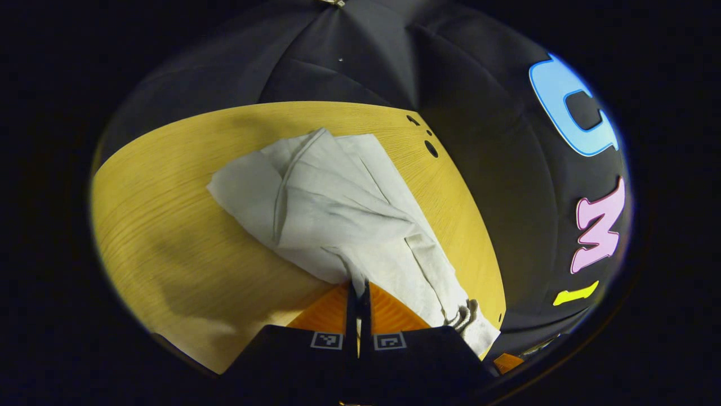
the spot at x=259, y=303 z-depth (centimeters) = 9.7
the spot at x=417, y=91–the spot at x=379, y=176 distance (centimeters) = 48.0
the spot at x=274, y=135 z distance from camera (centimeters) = 14.5
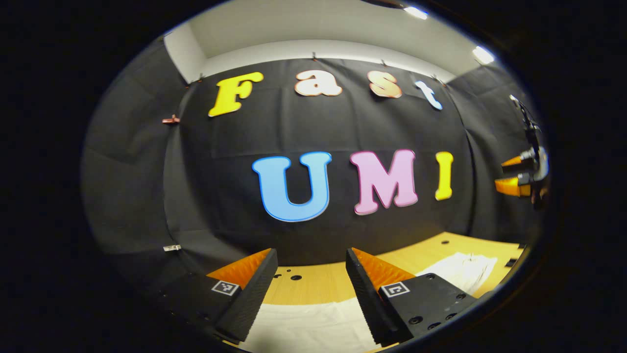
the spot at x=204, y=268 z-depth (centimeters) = 52.5
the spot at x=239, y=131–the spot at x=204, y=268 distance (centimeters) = 78.7
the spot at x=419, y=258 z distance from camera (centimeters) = 57.9
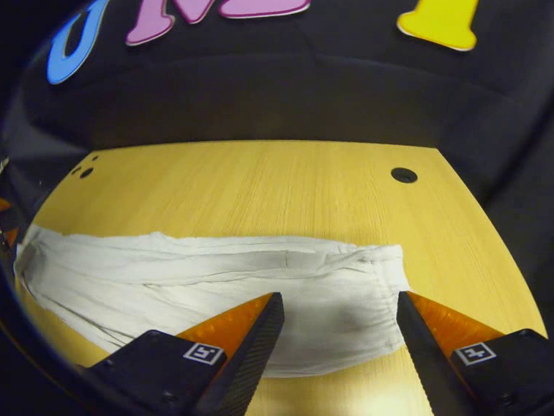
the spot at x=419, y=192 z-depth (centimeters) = 36.1
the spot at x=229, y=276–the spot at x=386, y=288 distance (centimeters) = 19.0
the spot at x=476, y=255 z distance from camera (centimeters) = 23.7
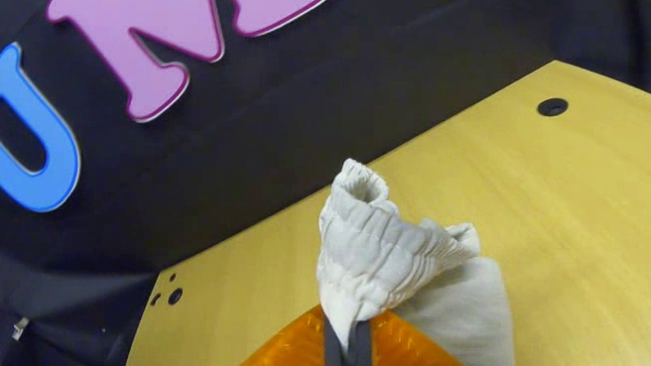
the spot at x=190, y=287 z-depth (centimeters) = 62.1
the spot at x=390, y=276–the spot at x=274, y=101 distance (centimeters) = 38.6
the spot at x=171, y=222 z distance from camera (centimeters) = 58.0
